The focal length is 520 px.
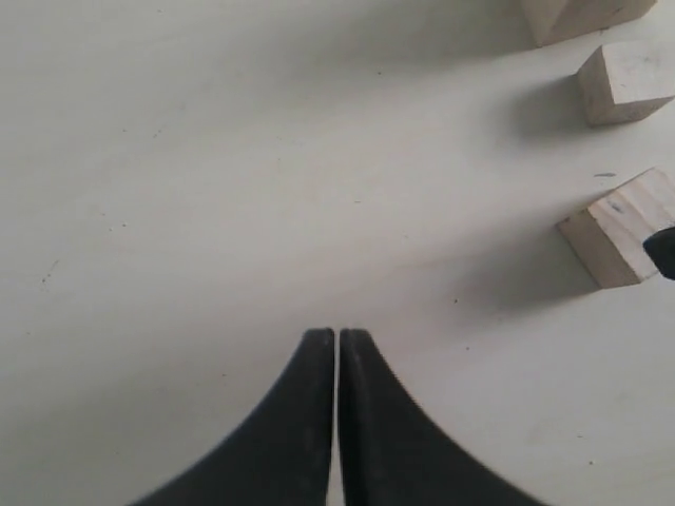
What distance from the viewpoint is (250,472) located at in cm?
6.4

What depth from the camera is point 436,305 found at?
33.6 centimetres

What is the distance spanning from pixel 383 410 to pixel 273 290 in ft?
0.876

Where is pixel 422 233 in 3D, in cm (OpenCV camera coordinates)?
(5.8, 0.3, 34.5)

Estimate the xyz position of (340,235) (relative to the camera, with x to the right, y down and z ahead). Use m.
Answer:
(0.003, 0.004, 0.348)

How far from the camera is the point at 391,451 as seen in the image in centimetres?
7.1

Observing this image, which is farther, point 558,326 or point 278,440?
point 558,326

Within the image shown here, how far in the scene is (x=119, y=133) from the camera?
37.2cm

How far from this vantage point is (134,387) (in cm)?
33.9

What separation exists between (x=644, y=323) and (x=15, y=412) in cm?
40.6

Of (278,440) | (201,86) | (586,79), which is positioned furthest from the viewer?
(201,86)

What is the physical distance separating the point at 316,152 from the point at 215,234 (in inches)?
3.52

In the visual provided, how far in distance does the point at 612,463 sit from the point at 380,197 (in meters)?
0.214

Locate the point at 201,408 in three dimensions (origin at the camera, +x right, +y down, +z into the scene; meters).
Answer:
(-0.085, 0.115, 0.334)

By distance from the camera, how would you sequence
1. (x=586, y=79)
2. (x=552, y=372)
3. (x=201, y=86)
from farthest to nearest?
(x=201, y=86)
(x=586, y=79)
(x=552, y=372)

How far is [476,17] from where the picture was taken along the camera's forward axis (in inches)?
14.64

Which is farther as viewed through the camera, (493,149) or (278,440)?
(493,149)

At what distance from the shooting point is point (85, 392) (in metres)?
0.341

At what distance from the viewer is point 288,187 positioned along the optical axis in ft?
1.170

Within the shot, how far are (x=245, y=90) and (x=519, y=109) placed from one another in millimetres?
191

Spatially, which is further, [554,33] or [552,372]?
[554,33]

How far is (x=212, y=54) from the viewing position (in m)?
0.379

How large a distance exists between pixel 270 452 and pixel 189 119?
0.334 meters
